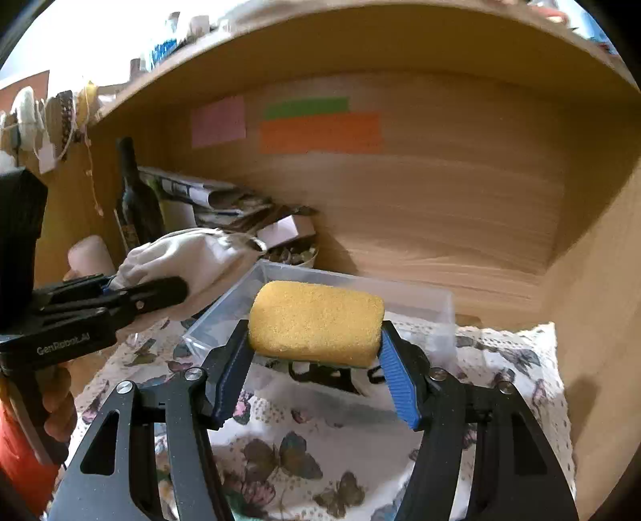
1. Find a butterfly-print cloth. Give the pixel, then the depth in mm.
(301, 453), 180 mm
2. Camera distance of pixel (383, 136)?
314 mm
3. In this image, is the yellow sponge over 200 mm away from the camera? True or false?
false
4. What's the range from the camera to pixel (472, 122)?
248 mm
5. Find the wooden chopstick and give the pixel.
not visible
